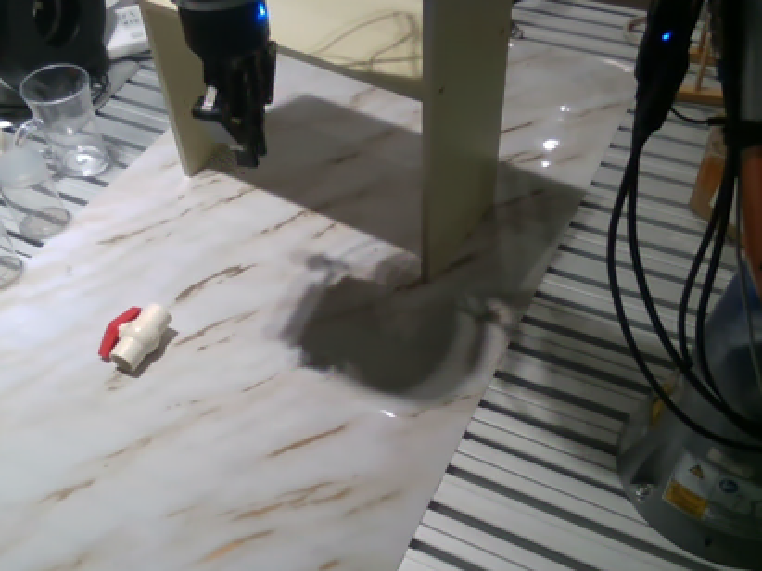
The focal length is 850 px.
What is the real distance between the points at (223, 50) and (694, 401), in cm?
49.0
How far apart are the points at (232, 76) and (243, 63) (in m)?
0.02
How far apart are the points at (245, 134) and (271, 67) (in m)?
0.08
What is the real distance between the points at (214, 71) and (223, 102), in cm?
5.4
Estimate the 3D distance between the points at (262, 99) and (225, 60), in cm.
9.0
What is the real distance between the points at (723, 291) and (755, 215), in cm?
19.9
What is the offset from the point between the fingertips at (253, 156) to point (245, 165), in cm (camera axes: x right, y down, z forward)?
-0.4, 1.4, -2.4
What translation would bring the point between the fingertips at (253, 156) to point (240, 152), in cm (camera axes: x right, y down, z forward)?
-0.8, 0.3, -3.5
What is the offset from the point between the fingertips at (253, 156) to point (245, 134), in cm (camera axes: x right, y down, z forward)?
0.0, -1.0, -5.1
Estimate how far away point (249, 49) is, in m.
0.73
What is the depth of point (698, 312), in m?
0.72
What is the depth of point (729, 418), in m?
0.68
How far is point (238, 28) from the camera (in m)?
0.71
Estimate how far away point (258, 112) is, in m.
0.82
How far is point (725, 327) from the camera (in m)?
0.69
